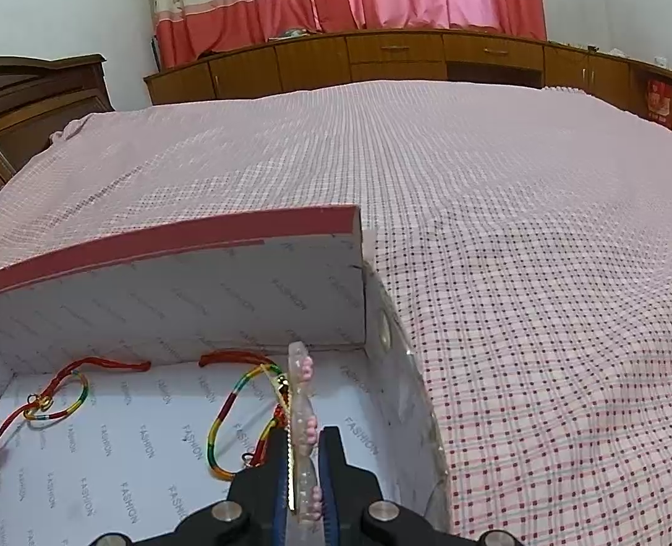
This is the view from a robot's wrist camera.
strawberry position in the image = Not in view.
the pink checked bedspread at (578,316) camera distance = 7.3 inches.
the spot at pixel (158,431) distance from the spot at pixel (592,444) = 8.0 inches.
